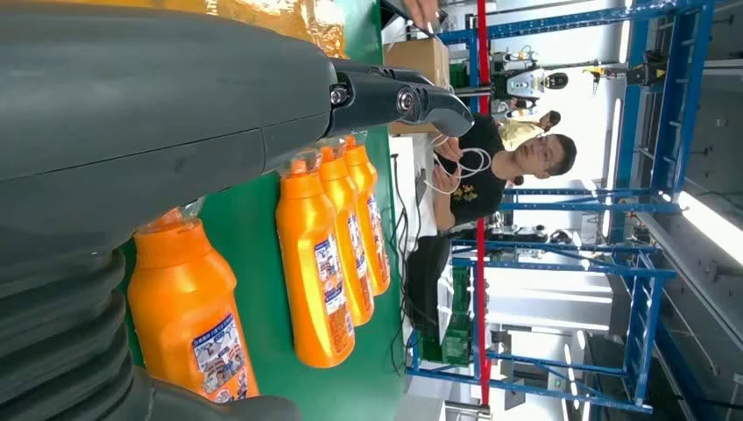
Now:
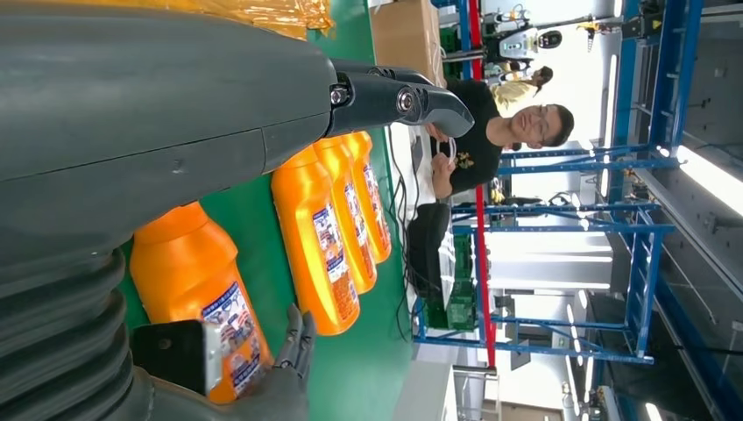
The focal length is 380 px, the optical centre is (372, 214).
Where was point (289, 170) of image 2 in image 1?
[295, 200]
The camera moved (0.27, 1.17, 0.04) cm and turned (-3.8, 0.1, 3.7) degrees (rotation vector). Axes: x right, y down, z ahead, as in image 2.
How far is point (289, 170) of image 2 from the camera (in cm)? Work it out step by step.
Same point in image 1: (295, 200)
Lens distortion: small
With the camera's turn undone = (295, 200) rotated by (3.8, -0.1, -3.7) degrees = (292, 180)
Shift in y = 180 − 170 = 10 px
Pixels from centre = 180 − 214 = -34 px
Depth = (focal length × move down − pixels from centre × move ahead) / shift = (380 × 1.17 − (-34) × 0.04) / 10 = (444.6 − (-1.36)) / 10 = 445.96 / 10 = 44.6 cm
